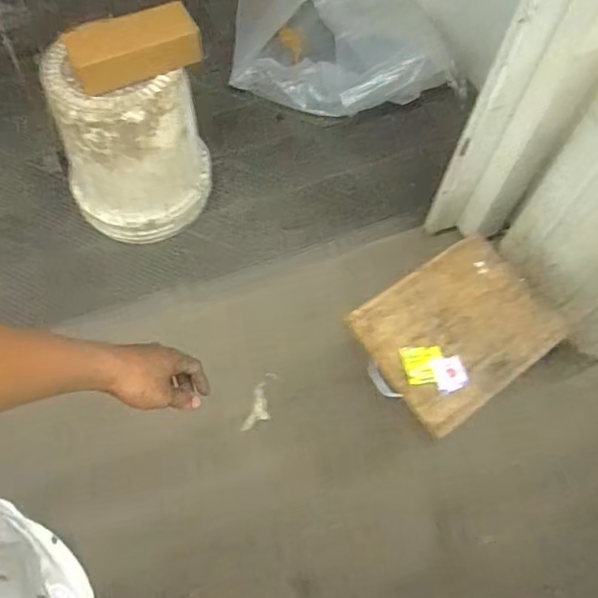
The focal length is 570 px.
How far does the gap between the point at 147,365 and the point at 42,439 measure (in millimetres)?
878

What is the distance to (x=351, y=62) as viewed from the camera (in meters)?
1.829

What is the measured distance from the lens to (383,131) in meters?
1.857

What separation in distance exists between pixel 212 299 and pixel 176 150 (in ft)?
1.412

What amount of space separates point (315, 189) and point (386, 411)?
2.271ft

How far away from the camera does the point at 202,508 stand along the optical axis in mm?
1404

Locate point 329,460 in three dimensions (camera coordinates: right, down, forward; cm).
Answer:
(6.7, 35.7, 147.6)

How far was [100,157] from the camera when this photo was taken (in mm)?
1327

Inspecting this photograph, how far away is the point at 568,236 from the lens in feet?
4.272

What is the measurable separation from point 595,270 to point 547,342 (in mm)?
216

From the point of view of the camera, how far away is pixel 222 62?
6.108ft

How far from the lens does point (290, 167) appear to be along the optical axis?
1.820 meters

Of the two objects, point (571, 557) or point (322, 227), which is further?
point (322, 227)

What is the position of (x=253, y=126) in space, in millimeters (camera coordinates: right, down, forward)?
(-156, -594, 1846)

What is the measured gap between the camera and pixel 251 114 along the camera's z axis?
1856mm

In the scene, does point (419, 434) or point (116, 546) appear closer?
point (116, 546)

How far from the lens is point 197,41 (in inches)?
47.27

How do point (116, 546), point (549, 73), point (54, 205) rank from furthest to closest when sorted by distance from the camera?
point (54, 205)
point (116, 546)
point (549, 73)

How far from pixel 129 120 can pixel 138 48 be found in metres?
0.161

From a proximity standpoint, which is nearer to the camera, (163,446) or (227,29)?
(163,446)

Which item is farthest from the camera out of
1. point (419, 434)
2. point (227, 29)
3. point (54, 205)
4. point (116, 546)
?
point (227, 29)

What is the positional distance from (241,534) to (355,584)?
0.266m

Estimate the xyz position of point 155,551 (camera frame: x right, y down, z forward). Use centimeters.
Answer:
(-31.3, 51.2, 134.7)
